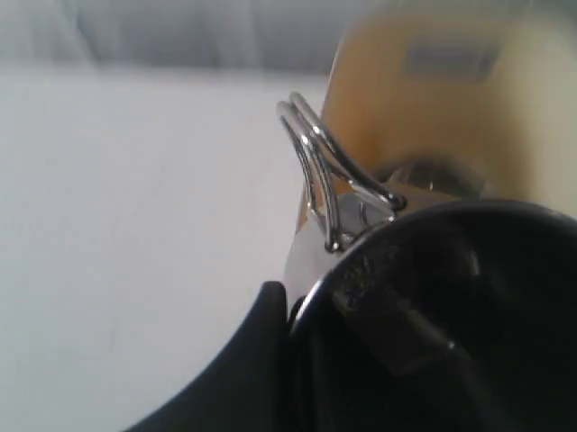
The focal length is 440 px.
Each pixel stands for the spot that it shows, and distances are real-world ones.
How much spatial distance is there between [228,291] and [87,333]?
0.141 m

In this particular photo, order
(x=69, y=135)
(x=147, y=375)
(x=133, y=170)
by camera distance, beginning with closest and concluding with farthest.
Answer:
(x=147, y=375) < (x=133, y=170) < (x=69, y=135)

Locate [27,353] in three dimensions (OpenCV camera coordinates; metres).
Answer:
(-0.250, 0.152, 0.432)

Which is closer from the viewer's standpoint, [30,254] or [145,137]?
[30,254]

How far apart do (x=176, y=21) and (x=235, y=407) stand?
0.550 meters

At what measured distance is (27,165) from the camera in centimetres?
57.1

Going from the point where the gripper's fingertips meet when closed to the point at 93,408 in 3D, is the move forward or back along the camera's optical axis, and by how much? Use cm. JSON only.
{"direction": "forward", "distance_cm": 27.7}

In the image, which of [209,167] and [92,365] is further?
[209,167]

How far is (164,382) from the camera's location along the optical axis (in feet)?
1.331

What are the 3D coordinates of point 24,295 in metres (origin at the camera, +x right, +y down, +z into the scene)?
(-0.273, 0.104, 0.467)

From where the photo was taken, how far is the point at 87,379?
0.413 metres

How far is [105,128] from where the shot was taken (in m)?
0.597

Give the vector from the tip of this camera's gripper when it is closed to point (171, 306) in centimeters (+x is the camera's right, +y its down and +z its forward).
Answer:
(-11.7, 7.9, 32.7)

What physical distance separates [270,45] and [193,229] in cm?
24.2

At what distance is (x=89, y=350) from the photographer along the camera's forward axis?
1.406ft

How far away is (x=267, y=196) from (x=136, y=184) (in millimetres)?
162

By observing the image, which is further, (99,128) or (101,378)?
(99,128)

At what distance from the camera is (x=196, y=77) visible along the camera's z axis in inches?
23.84

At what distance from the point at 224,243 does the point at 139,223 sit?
10.4cm

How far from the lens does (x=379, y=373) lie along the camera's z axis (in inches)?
2.99

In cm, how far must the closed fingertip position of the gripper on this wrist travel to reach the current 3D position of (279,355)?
3.5

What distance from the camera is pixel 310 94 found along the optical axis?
0.581m

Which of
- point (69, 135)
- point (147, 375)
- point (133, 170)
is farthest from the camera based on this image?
point (69, 135)

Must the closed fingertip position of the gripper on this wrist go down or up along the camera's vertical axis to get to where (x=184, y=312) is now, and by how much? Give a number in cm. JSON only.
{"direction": "down", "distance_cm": 8.4}

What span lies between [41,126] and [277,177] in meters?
0.345

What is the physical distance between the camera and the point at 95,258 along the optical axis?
19.07 inches

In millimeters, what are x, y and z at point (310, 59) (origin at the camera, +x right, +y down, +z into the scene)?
(29, -168, 549)
